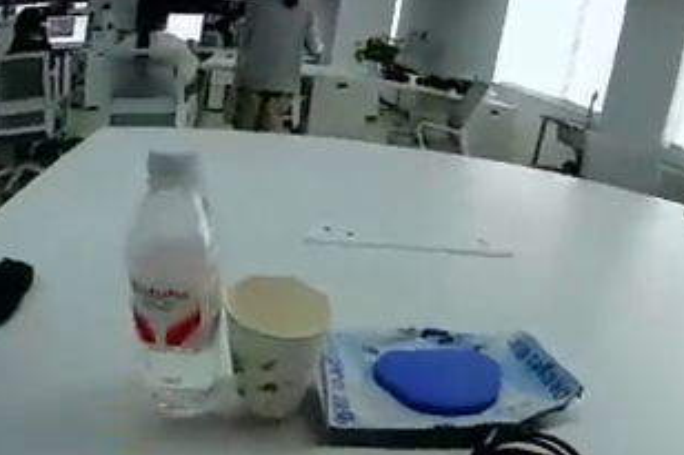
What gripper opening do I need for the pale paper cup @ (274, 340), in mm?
It's about 54mm across.
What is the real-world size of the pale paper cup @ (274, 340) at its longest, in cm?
About 9.4cm, I think.
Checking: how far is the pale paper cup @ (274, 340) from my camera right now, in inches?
I'd say 10.3in.
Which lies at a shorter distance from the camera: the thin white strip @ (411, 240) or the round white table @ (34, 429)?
The round white table.
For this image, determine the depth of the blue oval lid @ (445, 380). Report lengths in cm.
I'd estimate 35.6cm.
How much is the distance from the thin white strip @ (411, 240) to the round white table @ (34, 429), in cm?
I'd say 49.1cm.
